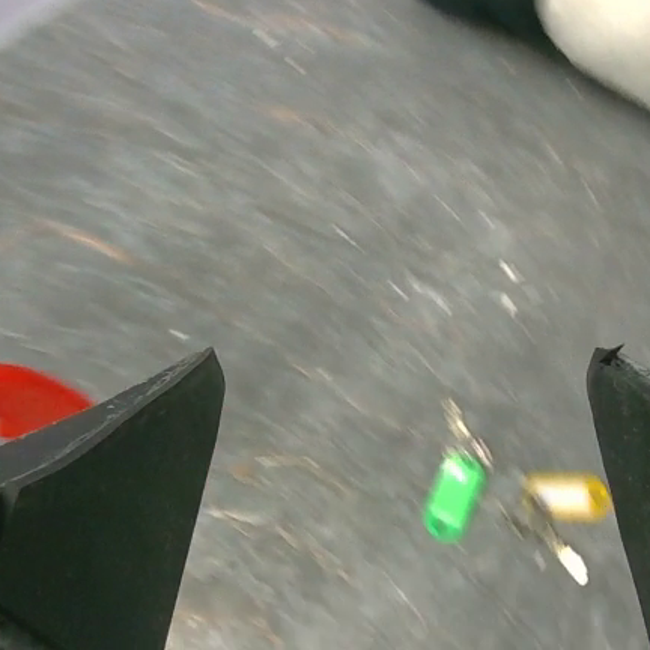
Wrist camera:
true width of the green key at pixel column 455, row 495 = 2.7 cm
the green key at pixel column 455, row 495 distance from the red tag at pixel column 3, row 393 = 24.9 cm
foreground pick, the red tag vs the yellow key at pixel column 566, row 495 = The red tag
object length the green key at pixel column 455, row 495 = 5.0 cm
